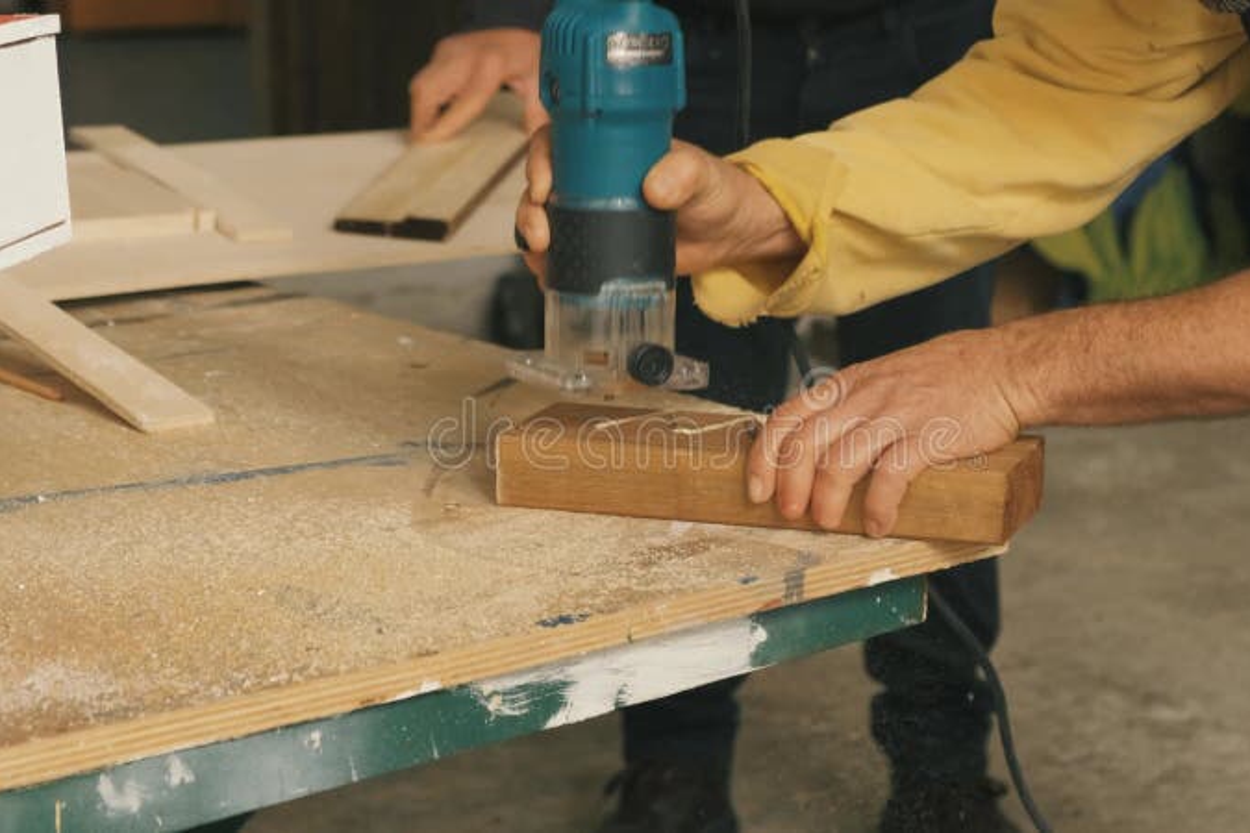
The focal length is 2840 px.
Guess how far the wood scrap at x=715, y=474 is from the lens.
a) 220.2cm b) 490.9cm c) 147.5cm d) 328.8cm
c
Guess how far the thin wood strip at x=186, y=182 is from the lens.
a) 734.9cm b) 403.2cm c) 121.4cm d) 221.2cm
d
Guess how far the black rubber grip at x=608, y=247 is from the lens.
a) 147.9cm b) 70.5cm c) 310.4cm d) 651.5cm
a
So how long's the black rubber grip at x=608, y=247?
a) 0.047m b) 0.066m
b
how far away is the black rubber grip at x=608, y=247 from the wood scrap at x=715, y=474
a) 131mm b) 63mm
a
